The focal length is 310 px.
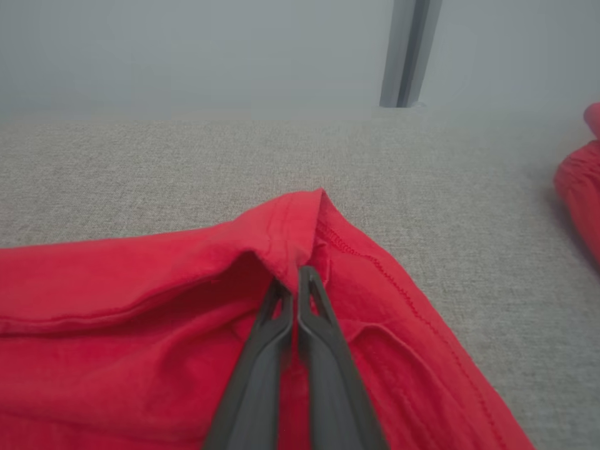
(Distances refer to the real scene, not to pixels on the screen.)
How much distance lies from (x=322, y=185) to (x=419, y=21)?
0.448m

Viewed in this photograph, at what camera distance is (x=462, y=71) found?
0.538m

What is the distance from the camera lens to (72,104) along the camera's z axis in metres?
0.602

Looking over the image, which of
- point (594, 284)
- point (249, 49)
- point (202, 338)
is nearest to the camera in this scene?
point (202, 338)

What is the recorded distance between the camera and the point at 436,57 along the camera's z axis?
52.8cm

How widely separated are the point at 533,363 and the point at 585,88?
2.110 ft

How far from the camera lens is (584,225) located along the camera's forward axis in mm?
153

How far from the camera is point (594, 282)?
0.141m

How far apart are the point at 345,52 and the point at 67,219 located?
1.607ft

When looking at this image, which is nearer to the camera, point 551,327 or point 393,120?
point 551,327

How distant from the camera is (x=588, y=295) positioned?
5.34 inches

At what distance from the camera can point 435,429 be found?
9.0 cm

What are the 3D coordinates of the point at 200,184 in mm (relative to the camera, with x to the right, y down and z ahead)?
(-63, -25, 196)

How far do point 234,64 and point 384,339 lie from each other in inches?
21.77

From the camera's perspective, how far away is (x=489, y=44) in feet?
1.662

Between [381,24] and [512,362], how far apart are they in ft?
1.714

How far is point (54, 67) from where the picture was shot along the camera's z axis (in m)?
0.560

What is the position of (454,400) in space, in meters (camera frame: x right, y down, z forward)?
(0.048, 0.055, 0.093)

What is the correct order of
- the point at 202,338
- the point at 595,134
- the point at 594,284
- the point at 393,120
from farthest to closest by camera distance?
the point at 393,120 → the point at 595,134 → the point at 594,284 → the point at 202,338

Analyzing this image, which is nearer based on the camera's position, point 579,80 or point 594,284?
point 594,284

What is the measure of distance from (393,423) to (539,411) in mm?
55

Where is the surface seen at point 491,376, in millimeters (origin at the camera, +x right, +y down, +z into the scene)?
(70, 56, 110)

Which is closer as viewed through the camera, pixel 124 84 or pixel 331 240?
pixel 331 240
